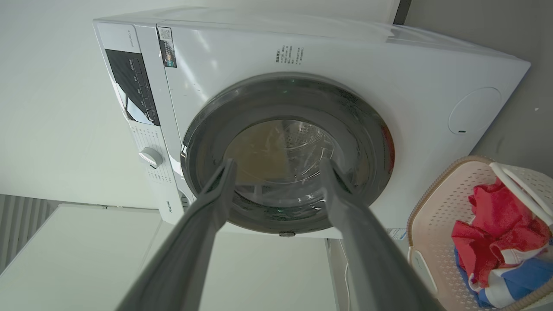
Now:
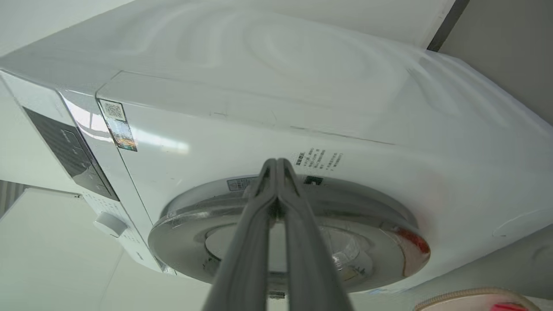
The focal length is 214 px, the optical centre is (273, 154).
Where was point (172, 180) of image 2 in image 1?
[198, 91]
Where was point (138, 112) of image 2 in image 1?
[180, 32]
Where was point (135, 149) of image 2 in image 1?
[175, 66]
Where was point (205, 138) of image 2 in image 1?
[218, 47]
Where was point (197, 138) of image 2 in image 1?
[212, 47]
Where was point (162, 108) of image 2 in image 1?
[192, 30]
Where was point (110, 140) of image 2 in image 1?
[161, 59]
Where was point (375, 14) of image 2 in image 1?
[347, 3]
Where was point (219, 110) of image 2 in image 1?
[225, 32]
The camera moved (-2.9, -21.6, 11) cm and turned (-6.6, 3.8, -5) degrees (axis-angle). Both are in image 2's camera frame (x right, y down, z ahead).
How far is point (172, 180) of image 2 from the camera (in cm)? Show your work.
Same point in image 1: (198, 91)
Lens distortion: small
With the camera's turn undone = (198, 91) rotated by (6.6, -3.8, 5) degrees = (185, 54)
Parallax in y = 54 - 180 = -126 px
Pixels from centre = 54 - 154 = -100 px
Depth = (focal length * move down - pixels from centre * move ahead) / parallax = (214 * (-21.6) - (-100) * 11) / (-126) = (-4622.4 - (-1100)) / (-126) = -3522.4 / (-126) = 28.0 cm
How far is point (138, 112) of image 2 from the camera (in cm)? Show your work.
Same point in image 1: (180, 32)
Lens distortion: small
With the camera's turn undone = (180, 32) rotated by (6.6, -3.8, 5) degrees = (168, -17)
Parallax in y = -17 - 112 = -129 px
Pixels from centre = -17 - 154 = -171 px
Depth = (focal length * move down - pixels from centre * move ahead) / parallax = (214 * (-21.6) - (-171) * 11) / (-129) = (-4622.4 - (-1881)) / (-129) = -2741.4 / (-129) = 21.3 cm
